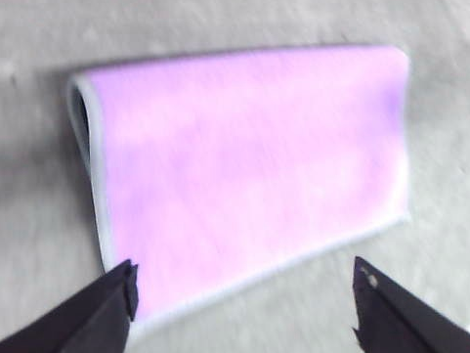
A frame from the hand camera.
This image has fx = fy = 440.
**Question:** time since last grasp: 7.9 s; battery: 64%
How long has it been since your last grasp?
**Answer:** It has been 7.9 seconds since my last grasp.

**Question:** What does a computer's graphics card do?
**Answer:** It processes and renders images so they can be shown on a display.

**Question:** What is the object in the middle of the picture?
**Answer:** A folded purple cloth

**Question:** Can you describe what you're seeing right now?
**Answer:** I see a folded, pinkish-purple cloth with pale edges lying on a grey surface, with two dark gripper fingers at the bottom corners of the view.

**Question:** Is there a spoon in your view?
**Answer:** No, I don't see a spoon.

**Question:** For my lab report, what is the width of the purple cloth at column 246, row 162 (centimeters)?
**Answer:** about 13 centimetres

